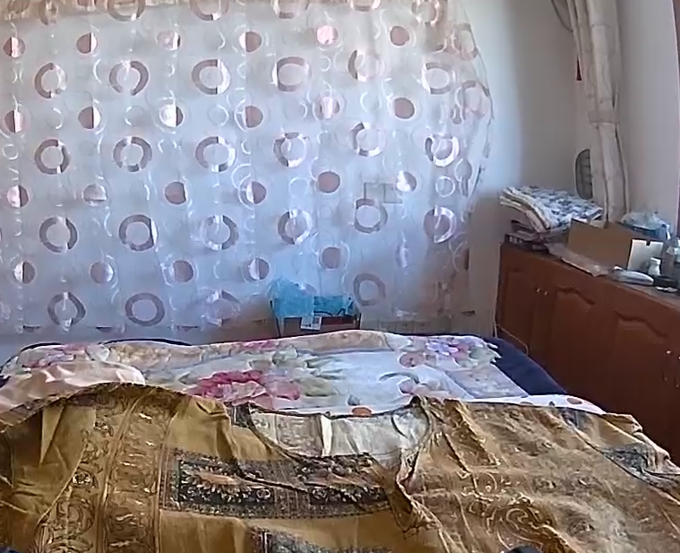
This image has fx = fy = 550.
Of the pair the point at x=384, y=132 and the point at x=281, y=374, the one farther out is the point at x=384, y=132.
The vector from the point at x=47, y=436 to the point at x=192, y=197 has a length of 178 cm.
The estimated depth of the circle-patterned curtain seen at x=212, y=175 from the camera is 208 cm.
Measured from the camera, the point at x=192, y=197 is 207 cm away.
